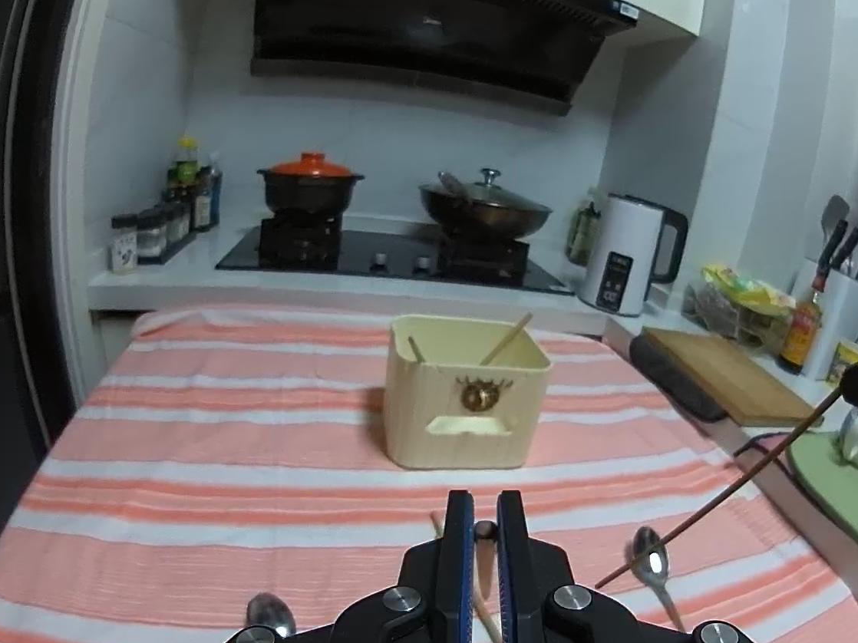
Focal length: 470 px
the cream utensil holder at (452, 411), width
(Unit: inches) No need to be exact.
6 in
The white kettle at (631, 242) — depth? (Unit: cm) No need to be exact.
88 cm
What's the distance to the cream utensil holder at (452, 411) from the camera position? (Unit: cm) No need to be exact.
47 cm
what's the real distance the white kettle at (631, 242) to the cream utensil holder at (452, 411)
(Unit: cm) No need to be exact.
61 cm
